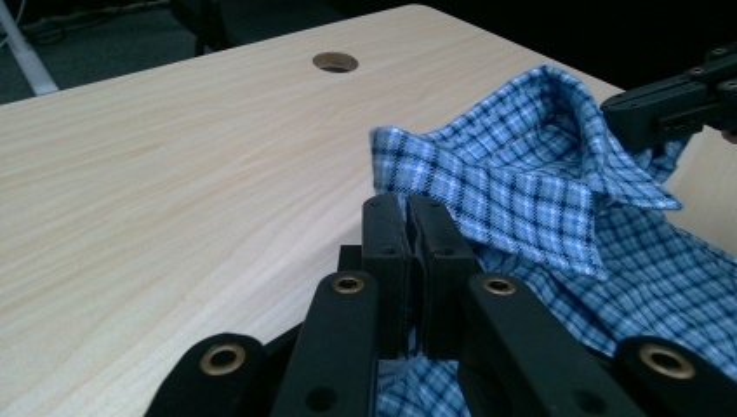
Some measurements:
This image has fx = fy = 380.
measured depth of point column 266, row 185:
0.266 m.
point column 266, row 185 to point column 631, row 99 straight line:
0.221 m.
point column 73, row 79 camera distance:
1.443 m.
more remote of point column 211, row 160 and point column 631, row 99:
Point column 211, row 160.
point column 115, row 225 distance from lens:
0.226 m.
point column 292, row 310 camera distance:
0.202 m.
